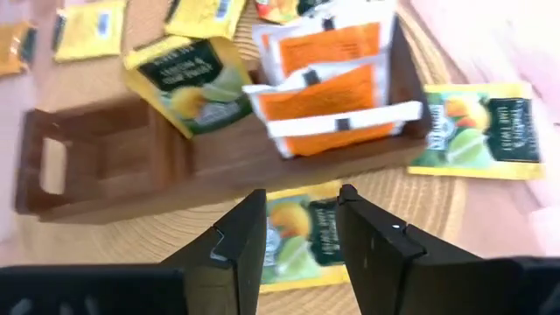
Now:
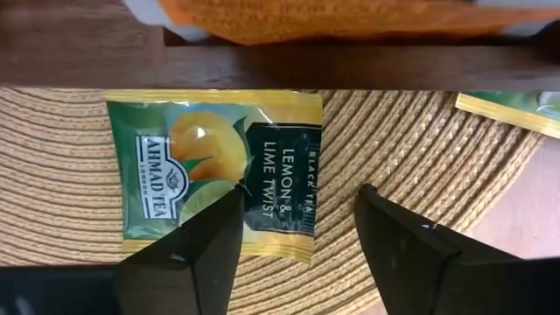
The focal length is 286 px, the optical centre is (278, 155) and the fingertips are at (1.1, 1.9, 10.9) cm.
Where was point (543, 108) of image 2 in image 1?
[452, 164]
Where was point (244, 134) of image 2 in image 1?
[307, 208]
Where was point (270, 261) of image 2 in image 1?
[338, 288]
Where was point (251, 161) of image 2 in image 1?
[313, 222]
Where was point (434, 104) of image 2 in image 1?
[399, 174]
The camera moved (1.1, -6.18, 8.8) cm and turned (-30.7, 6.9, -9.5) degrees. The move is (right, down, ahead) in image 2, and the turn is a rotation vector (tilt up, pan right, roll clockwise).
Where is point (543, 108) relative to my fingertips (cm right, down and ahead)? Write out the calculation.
Match in image 1: (452, 164)
Lens distortion: small
Without the rotation = (452, 164) rotated by (30.7, -6.9, 9.5) degrees = (432, 32)
Disparity in x = 432 - 543 = -111 px
Pixels from centre = 432 - 278 = 154 px
Depth = (focal length * move right - pixels from centre * move ahead) / disparity = (286 * 1.1 - 154 * 8.8) / (-111) = (314.6 - 1355.2) / (-111) = -1040.6 / (-111) = 9.4 cm
Right of the camera = (x - centre x) * depth / focal length = (543 - 278) * 9.4 / 286 = 8.7 cm
Down from the camera = (y - centre y) * depth / focal length = (108 - 155) * 9.4 / 286 = -1.5 cm
Offset = (right, down, depth) - fingertips = (8.7, -1.5, 9.4) - (1.1, 1.9, 10.9) = (7.6, -3.4, -1.5) cm
Between the fingers? no
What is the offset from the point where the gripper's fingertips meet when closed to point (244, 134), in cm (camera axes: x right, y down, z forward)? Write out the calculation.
Match in image 1: (307, 208)
Lens distortion: small
Without the rotation = (307, 208) rotated by (30.7, -6.9, 9.5) degrees = (276, 52)
Disparity in y = 52 - 134 = -82 px
Pixels from centre = 52 - 155 = -103 px
Depth = (focal length * move down - pixels from centre * move ahead) / disparity = (286 * (-6.18) - (-103) * 8.8) / (-82) = (-1767.48 - (-906.4)) / (-82) = -861.08 / (-82) = 10.5 cm
Right of the camera = (x - centre x) * depth / focal length = (244 - 278) * 10.5 / 286 = -1.2 cm
Down from the camera = (y - centre y) * depth / focal length = (134 - 155) * 10.5 / 286 = -0.8 cm
Offset = (right, down, depth) - fingertips = (-1.2, -0.8, 10.5) - (1.1, 1.9, 10.9) = (-2.3, -2.7, -0.4) cm
Between the fingers? no
